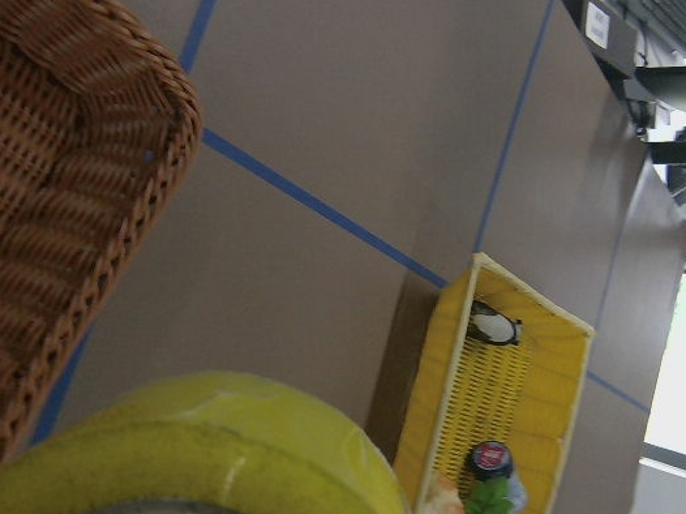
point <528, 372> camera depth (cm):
77.5
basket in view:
True
